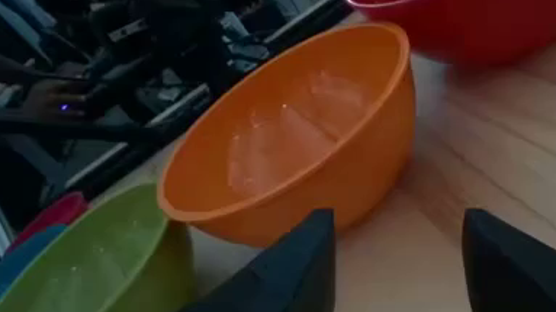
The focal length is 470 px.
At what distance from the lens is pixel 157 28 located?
0.578 m

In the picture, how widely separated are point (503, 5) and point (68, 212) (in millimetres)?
575

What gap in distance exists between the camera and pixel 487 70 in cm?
39.1

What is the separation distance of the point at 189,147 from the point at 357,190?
176mm

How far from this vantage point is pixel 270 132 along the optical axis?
17.34 inches

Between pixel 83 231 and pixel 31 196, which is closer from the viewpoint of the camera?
pixel 83 231

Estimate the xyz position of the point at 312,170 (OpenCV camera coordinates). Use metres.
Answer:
(0.021, 0.008, 0.268)

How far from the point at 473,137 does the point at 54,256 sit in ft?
1.210

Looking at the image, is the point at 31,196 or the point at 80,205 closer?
the point at 80,205

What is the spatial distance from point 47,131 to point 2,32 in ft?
10.657

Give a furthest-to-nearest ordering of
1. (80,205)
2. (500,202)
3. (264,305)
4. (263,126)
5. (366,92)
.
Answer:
(80,205)
(263,126)
(366,92)
(500,202)
(264,305)

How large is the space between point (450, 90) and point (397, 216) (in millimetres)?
145

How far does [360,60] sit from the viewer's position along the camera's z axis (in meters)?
0.392

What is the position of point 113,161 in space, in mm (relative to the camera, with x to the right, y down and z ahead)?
(-258, 9, 801)

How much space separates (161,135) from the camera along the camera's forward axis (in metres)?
0.760

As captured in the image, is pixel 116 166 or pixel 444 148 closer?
pixel 444 148

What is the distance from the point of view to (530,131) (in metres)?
0.306

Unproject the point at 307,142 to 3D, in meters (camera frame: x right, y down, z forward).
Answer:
(0.027, -0.012, 0.417)

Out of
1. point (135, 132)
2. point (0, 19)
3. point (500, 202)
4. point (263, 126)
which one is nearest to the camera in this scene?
point (500, 202)

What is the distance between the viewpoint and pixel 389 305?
10.95 inches

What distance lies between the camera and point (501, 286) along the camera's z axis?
0.078m

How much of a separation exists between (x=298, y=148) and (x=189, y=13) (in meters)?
0.266

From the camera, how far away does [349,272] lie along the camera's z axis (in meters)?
0.320
